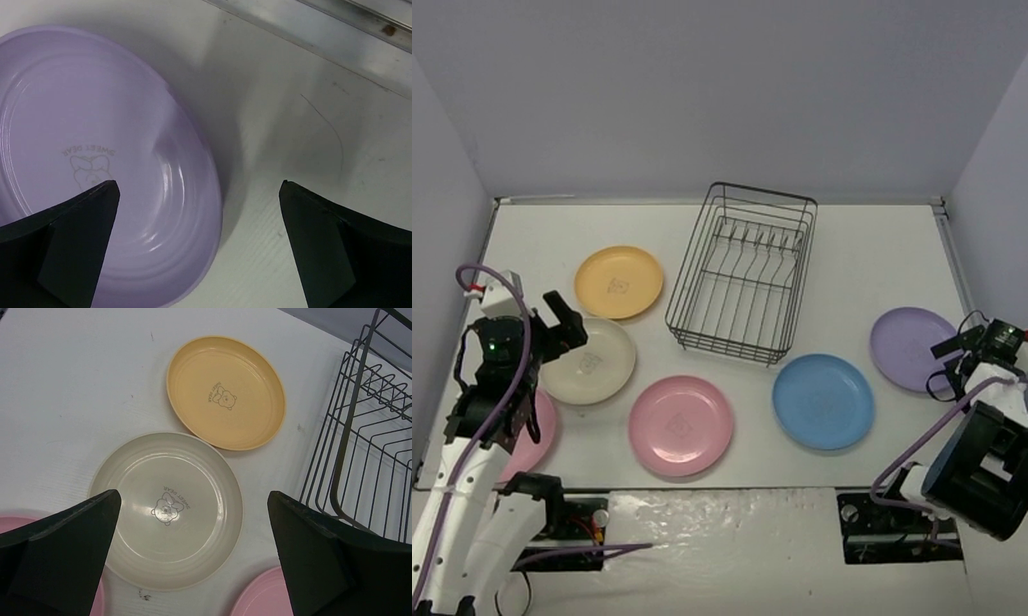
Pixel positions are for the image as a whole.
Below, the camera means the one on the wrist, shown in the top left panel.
### From the wrist camera view, how far is the lavender plate at (81,108) from the fingertips?
About 9.4 centimetres.

